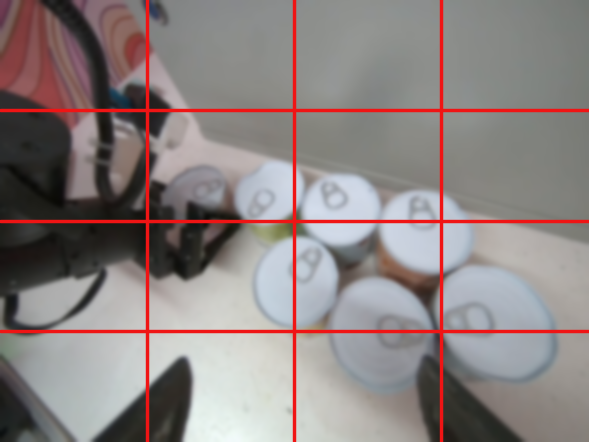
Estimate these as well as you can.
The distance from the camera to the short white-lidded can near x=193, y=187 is 294 millimeters.
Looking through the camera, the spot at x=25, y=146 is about 135 millimeters away.
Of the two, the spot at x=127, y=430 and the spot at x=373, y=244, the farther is the spot at x=373, y=244.
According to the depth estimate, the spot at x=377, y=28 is 182 millimeters from the camera.
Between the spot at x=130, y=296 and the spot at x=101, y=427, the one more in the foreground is the spot at x=101, y=427.
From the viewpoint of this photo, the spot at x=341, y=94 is 239 millimeters away.
